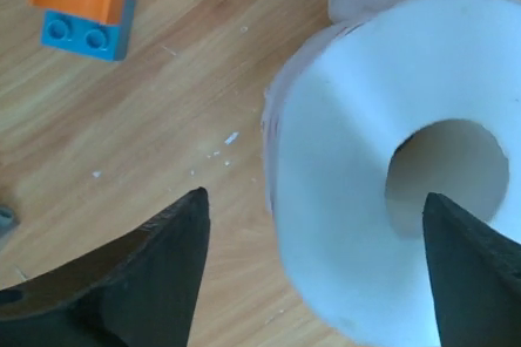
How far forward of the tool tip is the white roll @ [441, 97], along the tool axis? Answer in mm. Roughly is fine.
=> 20
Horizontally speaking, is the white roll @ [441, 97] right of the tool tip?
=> Yes.
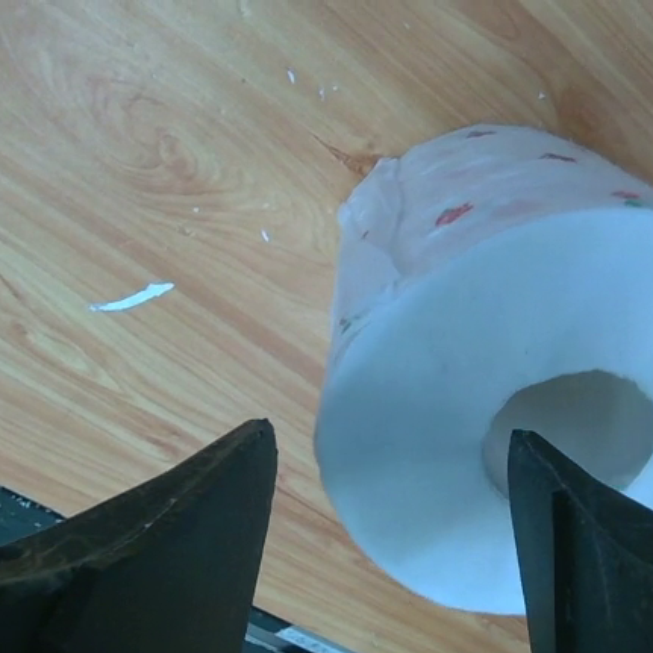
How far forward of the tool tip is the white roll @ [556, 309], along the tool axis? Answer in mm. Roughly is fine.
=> 7
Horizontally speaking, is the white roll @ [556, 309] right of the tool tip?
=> Yes.
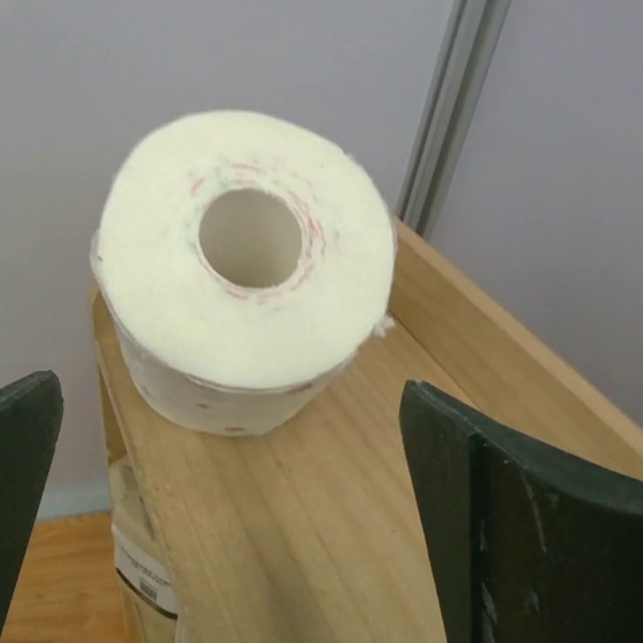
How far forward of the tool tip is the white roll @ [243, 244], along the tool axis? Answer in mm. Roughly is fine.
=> 84
